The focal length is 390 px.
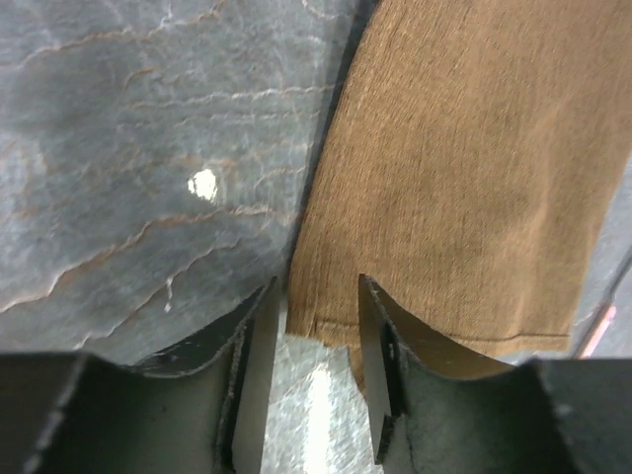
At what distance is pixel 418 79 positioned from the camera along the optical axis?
0.516 ft

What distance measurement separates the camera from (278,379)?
16.7 centimetres

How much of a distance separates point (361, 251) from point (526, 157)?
0.11m

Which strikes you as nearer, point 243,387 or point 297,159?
point 243,387

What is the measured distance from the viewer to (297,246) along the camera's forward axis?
153 mm

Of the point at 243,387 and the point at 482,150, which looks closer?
the point at 243,387

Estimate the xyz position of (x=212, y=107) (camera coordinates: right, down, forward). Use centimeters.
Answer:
(-3.5, -4.2, 12.3)

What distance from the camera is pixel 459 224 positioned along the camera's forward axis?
18.1 centimetres

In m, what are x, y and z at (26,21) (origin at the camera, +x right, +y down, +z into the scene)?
(-0.072, -0.053, 0.093)

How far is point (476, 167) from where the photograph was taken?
183 millimetres

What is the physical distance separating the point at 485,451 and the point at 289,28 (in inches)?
5.19

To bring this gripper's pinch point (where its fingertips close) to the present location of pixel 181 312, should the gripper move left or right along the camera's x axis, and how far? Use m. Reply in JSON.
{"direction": "left", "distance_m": 0.047}

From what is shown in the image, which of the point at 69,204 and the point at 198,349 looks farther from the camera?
the point at 69,204

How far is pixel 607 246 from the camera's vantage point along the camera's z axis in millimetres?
338

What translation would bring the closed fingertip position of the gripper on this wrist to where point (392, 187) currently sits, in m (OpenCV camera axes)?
(0.032, -0.040, 0.015)

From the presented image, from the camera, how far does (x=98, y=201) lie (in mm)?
112

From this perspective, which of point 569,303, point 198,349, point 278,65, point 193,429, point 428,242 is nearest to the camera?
point 193,429

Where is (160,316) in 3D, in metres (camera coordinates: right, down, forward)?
(-0.055, 0.026, 0.131)

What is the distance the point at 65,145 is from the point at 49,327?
5.3 centimetres

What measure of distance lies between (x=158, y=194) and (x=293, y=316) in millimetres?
69

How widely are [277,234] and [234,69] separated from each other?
5.9 cm

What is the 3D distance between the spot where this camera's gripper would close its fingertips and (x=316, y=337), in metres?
0.02

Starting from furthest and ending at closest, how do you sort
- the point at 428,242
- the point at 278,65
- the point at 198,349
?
1. the point at 428,242
2. the point at 278,65
3. the point at 198,349

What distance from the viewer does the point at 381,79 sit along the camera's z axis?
0.15 metres

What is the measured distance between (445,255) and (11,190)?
0.16m

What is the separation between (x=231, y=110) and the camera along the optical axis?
12.6 centimetres

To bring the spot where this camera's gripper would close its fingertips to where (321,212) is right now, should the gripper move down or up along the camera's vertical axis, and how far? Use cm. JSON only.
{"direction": "up", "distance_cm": 2.9}
